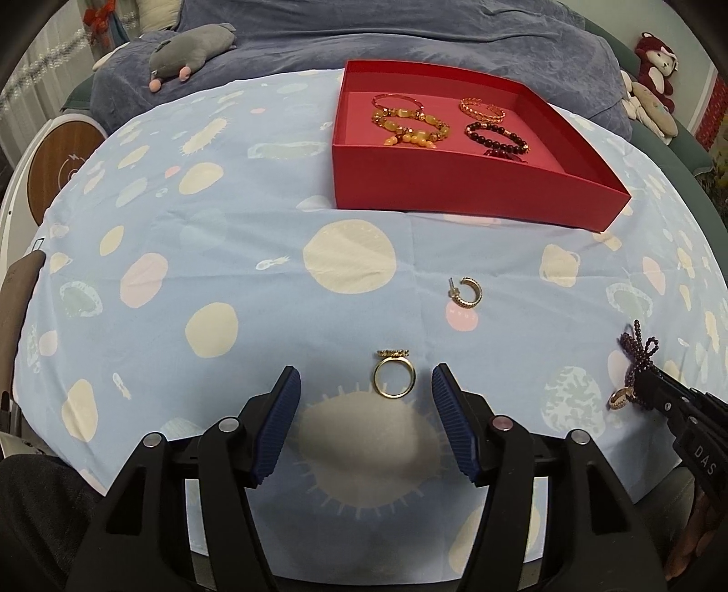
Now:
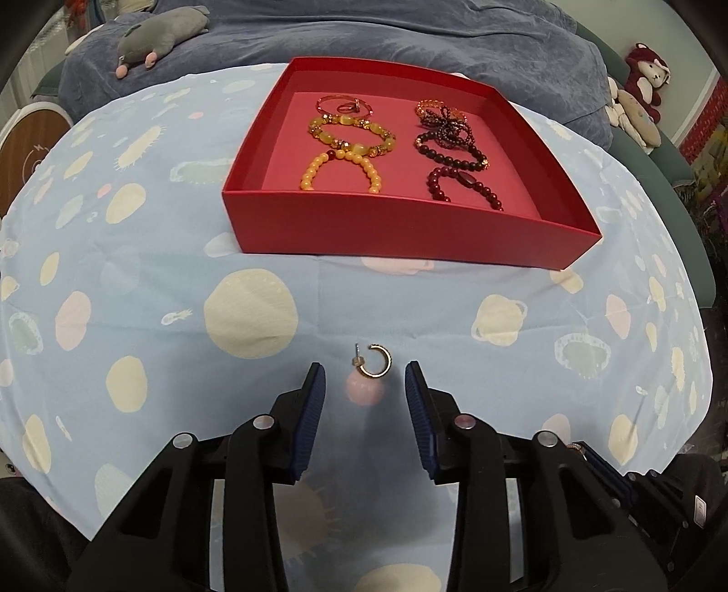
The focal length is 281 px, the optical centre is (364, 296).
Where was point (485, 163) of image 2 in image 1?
[526, 147]
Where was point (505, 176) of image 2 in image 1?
[544, 159]
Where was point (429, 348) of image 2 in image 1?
[509, 284]
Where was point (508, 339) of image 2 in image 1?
[569, 282]
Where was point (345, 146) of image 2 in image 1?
[409, 132]
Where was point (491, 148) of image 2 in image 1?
[529, 137]
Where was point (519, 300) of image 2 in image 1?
[572, 251]
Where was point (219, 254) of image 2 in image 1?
[313, 210]
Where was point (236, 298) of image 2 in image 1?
[335, 244]
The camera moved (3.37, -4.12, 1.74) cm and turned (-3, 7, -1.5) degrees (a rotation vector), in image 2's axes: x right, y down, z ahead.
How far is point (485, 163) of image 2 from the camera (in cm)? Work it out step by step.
Match in image 1: (526, 147)
Lens distortion: too large to triangulate
Depth by eye ~ 22.4 cm
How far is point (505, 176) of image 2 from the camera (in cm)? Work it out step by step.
Match in image 1: (544, 159)
Lens distortion: too large to triangulate
Depth by eye ~ 22.9 cm
